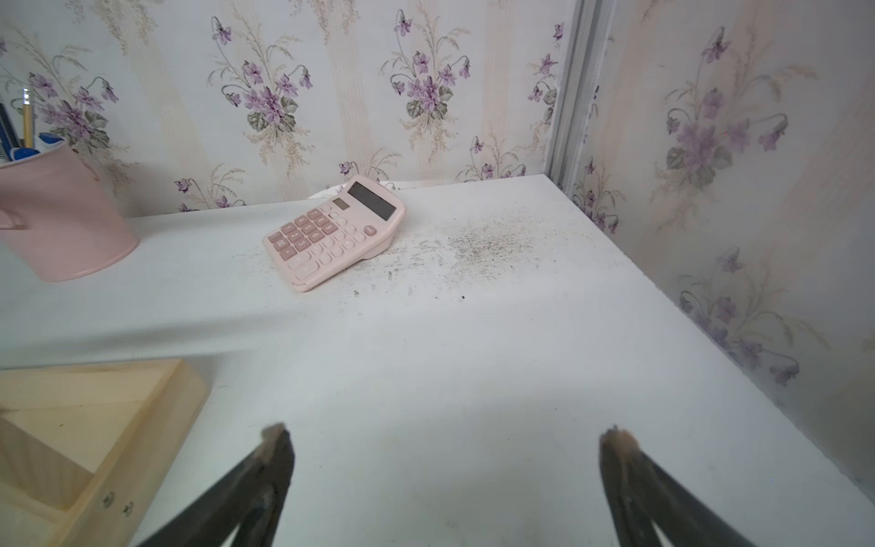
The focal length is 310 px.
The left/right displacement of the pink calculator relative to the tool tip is 11.2 cm left.
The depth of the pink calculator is 34.9 cm.
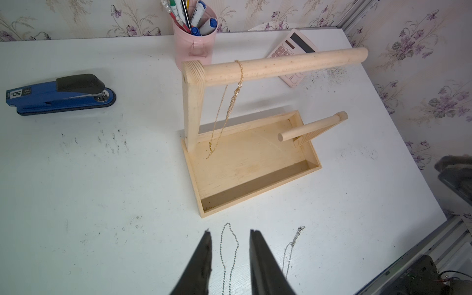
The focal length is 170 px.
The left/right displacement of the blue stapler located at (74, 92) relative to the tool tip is 28.5 cm left.
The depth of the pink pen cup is 33.4 cm.
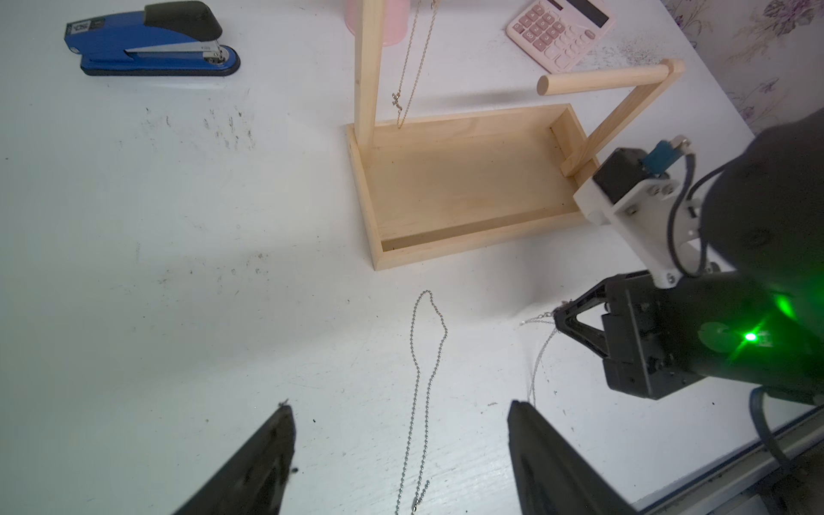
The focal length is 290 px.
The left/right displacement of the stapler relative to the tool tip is 25.9 cm left.
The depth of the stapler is 30.4 cm.
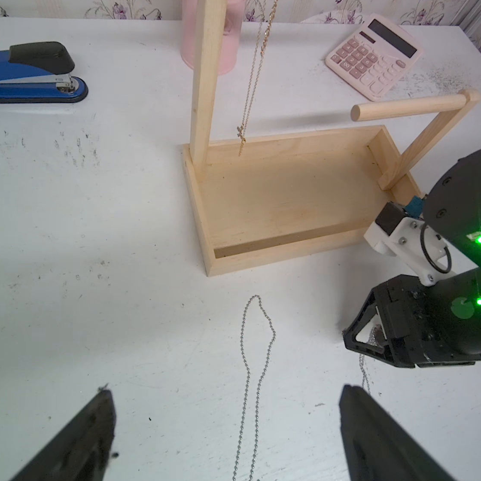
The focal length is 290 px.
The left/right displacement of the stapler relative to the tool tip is 25.4 cm left.
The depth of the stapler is 34.8 cm.
